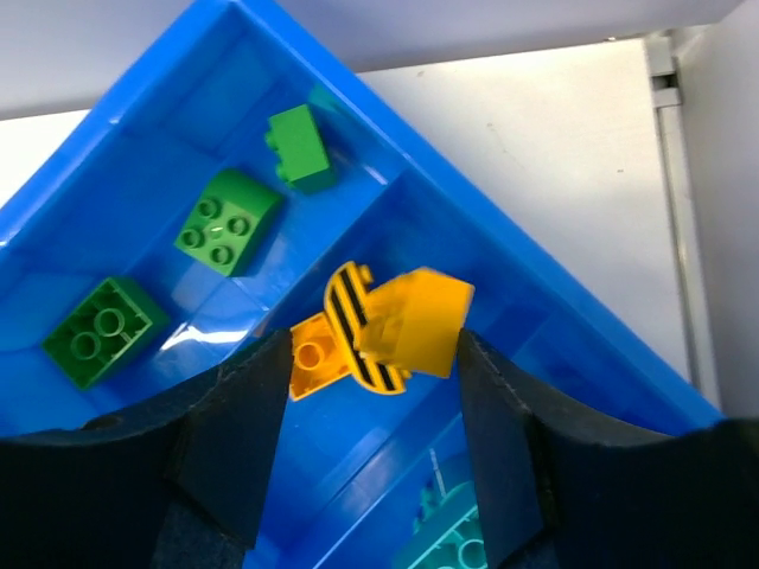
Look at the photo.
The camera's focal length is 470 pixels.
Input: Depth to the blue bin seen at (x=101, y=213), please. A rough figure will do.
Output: 19 cm
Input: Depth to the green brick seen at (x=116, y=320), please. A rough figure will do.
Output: 22 cm
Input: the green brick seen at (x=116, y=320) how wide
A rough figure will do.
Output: 4 cm
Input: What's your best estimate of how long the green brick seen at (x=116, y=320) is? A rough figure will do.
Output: 5 cm
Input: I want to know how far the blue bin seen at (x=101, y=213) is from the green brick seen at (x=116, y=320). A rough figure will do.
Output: 6 cm
